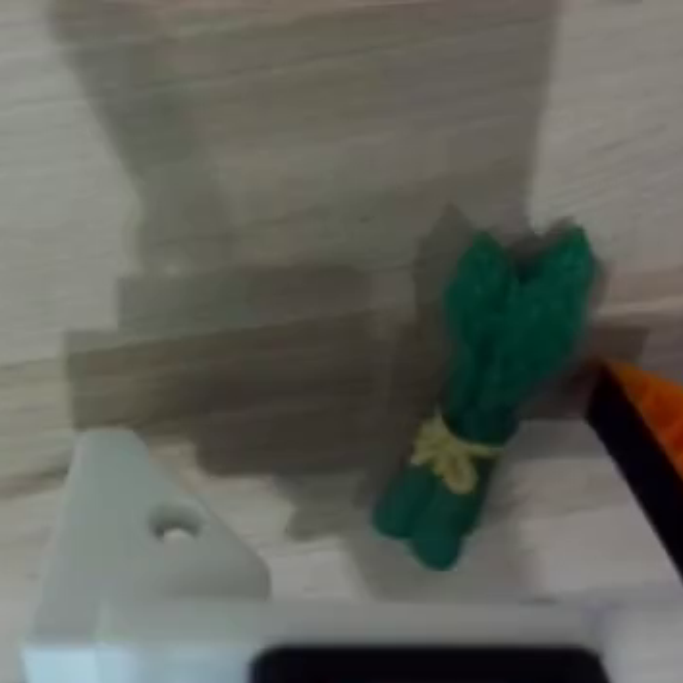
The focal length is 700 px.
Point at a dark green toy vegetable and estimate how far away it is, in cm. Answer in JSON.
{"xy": [489, 388], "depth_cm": 17.0}
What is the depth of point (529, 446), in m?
0.212
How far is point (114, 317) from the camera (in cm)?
17.3
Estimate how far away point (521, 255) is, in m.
0.174
